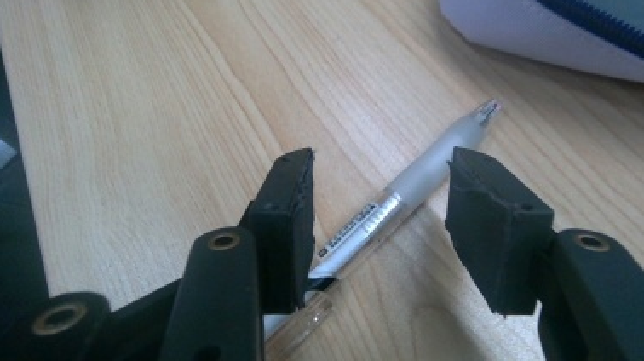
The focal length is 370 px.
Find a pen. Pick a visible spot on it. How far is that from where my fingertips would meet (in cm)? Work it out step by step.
Where the fingertips would meet: at (379, 184), depth: about 11.2 cm
Pen: at (421, 177), depth: about 11.9 cm
Ahead = object depth - fingertip depth = 11.9 - 11.2 = 0.7 cm
Right of the fingertips: about 1.4 cm
Down from the fingertips: about -0.2 cm
Total distance = sqrt(ahead^2 + right^2 + down^2) = sqrt(0.7^2 + 1.4^2 + (-0.2)^2) = 1.6 cm
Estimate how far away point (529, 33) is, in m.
0.123
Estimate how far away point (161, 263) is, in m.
0.122
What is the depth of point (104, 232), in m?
0.128
